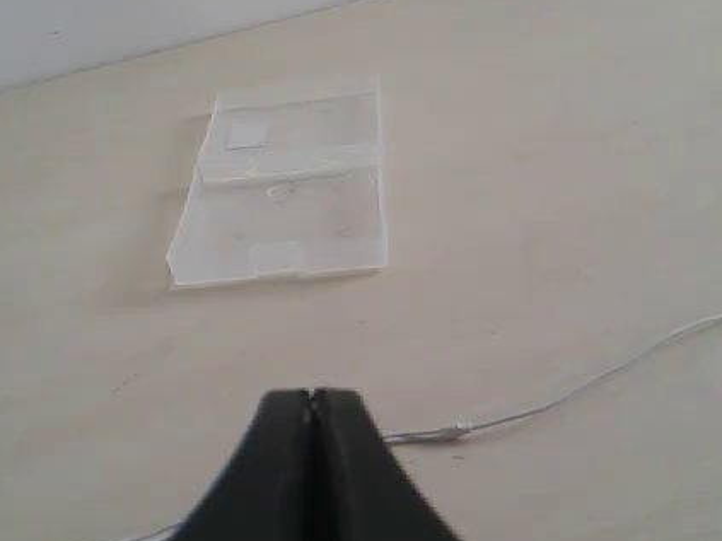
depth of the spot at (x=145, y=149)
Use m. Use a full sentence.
Along the camera's viewing axis, the spot at (x=145, y=149) is 0.535 metres out.

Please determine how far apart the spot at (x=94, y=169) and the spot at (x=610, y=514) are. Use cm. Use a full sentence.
Between the spot at (x=94, y=169) and the spot at (x=610, y=514), the distance is 37.1 centimetres.

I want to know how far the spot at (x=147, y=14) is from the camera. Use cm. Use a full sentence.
The distance from the camera to the spot at (x=147, y=14) is 63.0 centimetres.

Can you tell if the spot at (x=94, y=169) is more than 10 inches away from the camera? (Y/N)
Y

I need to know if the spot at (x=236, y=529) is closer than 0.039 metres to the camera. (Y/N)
N

